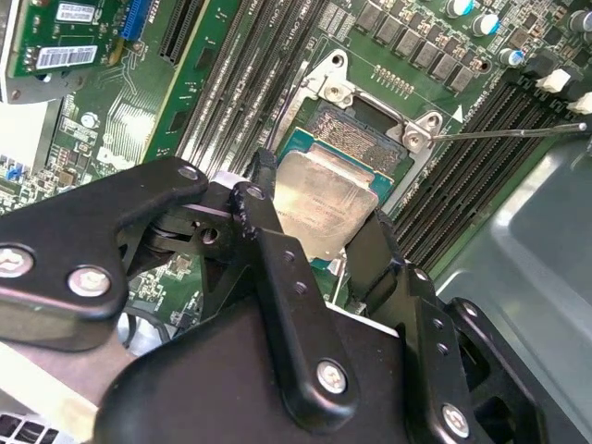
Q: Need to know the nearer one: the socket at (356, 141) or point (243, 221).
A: Point (243, 221).
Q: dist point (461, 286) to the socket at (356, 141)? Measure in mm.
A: 102 mm.
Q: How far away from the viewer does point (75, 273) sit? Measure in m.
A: 0.059 m.
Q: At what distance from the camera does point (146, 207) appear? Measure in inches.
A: 3.3 in.
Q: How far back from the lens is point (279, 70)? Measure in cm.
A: 17.0 cm.
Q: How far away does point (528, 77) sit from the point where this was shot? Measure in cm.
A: 16.0 cm.
